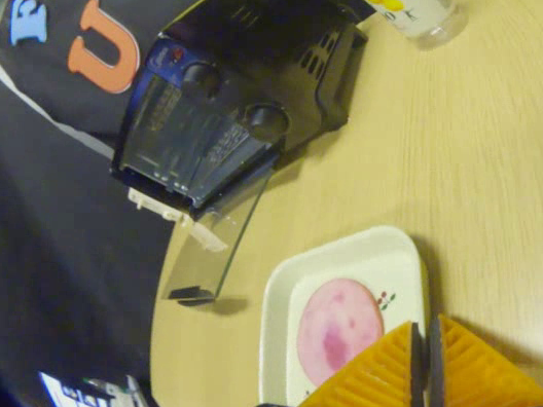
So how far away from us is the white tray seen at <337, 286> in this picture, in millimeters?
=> 193 mm
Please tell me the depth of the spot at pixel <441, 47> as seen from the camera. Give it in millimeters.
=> 227 mm
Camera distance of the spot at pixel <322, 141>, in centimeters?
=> 32.8 cm
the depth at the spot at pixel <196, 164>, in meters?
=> 0.579 m
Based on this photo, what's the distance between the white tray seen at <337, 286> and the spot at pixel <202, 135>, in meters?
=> 0.481 m
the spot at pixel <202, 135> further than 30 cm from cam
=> yes
